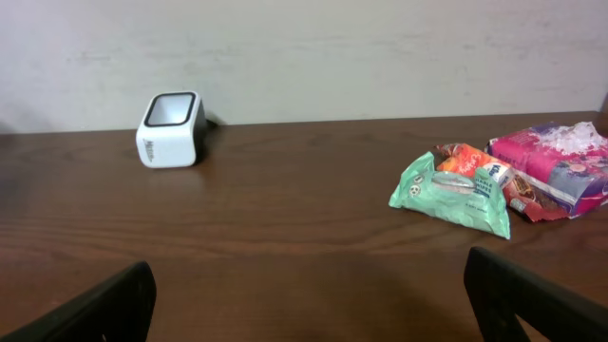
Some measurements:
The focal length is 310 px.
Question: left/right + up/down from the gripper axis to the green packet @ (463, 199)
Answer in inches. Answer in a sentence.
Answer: Move the gripper 6.8 in right and 3.7 in down.

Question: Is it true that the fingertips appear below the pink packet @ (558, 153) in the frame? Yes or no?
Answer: Yes.

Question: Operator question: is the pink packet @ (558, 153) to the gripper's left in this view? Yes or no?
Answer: No.

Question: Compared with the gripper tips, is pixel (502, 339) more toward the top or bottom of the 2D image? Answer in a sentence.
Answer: Pixel (502, 339) is closer to the bottom edge than the gripper tips.

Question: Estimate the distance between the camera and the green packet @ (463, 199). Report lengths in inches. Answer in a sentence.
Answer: It's about 13.0 in away.

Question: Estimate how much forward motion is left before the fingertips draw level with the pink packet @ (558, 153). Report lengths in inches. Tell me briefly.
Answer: About 10.2 in.

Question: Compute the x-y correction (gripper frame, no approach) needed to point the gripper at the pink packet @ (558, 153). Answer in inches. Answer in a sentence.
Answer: In the gripper's frame, pointing the fingers straight at the pink packet @ (558, 153) calls for a shift of 11.7 in right and 2.3 in down.

